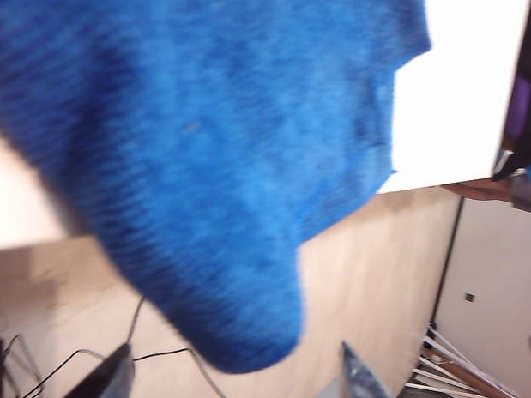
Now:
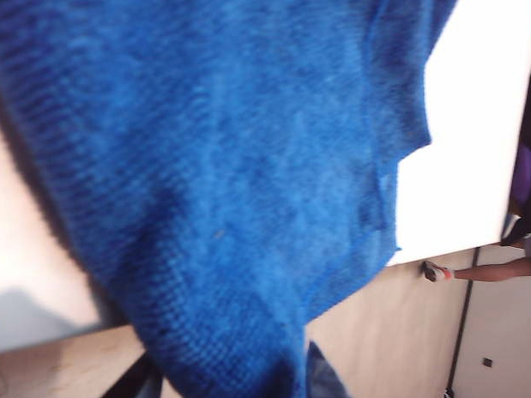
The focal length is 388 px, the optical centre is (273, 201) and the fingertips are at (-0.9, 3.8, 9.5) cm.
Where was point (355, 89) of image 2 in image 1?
out of view
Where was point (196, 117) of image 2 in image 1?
out of view
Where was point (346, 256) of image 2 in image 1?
[341, 173]
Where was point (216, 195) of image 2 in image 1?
[187, 80]
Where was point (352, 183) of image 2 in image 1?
[346, 90]
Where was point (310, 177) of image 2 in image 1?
[299, 77]
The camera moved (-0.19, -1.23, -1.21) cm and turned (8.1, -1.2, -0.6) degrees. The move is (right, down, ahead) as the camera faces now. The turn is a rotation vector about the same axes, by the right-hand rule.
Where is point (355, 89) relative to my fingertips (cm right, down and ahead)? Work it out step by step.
In image 1: out of view, so can't triangulate
Depth by eye ~ 14.6 cm
Right of the camera = (x - centre x) * depth / focal length = (355 - 273) * 14.6 / 388 = 3.1 cm
Down from the camera = (y - centre y) * depth / focal length = (89 - 201) * 14.6 / 388 = -4.2 cm
From the fingertips = (right, down, depth) - fingertips = (3.1, -4.2, 14.6) - (-0.9, 3.8, 9.5) = (4.0, -8.0, 5.1) cm
Would the fingertips close on that exact spot? no
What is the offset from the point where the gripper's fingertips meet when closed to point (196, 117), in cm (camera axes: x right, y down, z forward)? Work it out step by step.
In image 1: out of view, so can't triangulate
Depth by eye ~ 8.0 cm
Right of the camera = (x - centre x) * depth / focal length = (196 - 273) * 8.0 / 388 = -1.6 cm
Down from the camera = (y - centre y) * depth / focal length = (117 - 201) * 8.0 / 388 = -1.7 cm
From the fingertips = (right, down, depth) - fingertips = (-1.6, -1.7, 8.0) - (-0.9, 3.8, 9.5) = (-0.7, -5.5, -1.5) cm
Would the fingertips close on that exact spot? no
